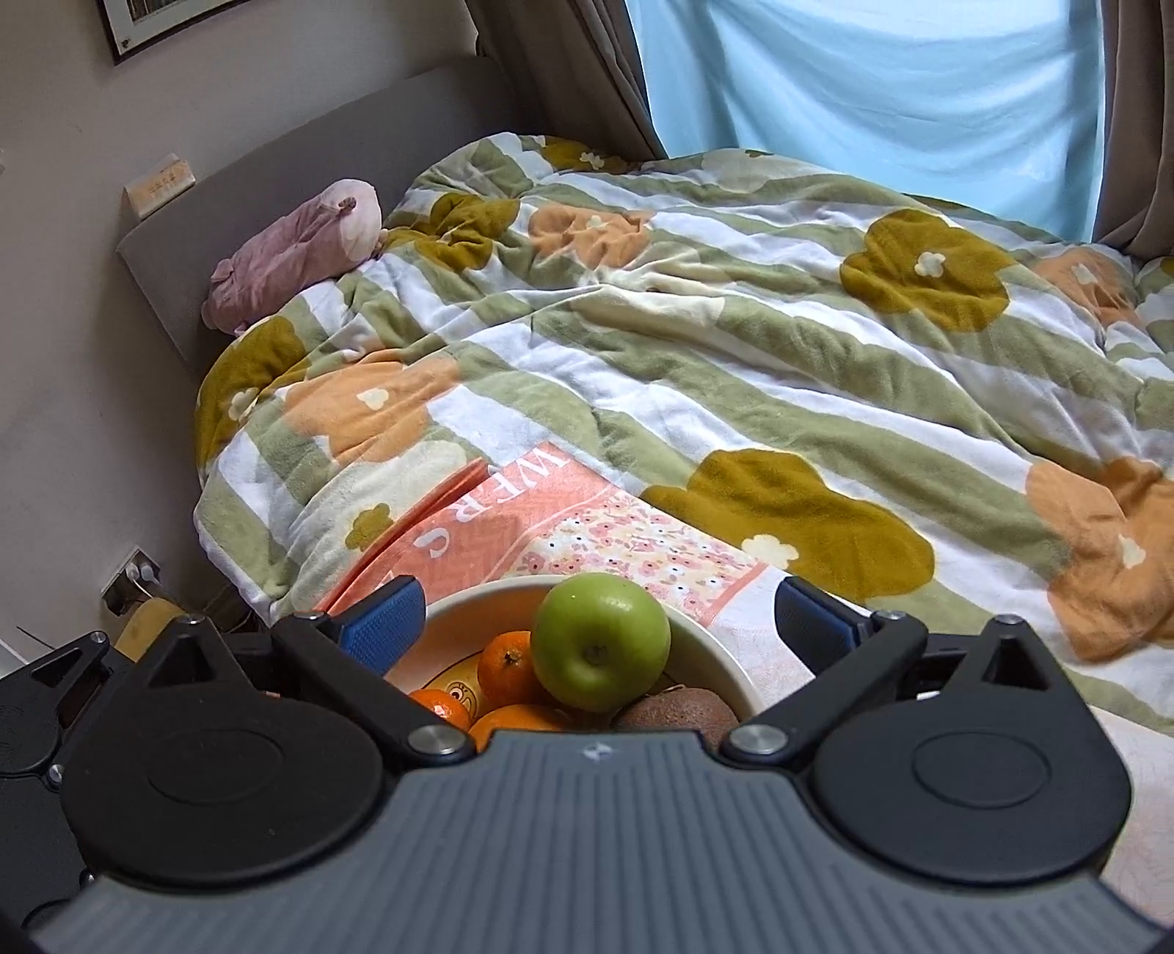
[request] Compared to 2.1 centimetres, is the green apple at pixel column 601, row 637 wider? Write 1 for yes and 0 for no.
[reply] 1
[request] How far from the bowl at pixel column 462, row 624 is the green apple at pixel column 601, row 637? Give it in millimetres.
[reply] 90 millimetres
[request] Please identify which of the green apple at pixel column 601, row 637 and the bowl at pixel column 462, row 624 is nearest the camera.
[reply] the green apple
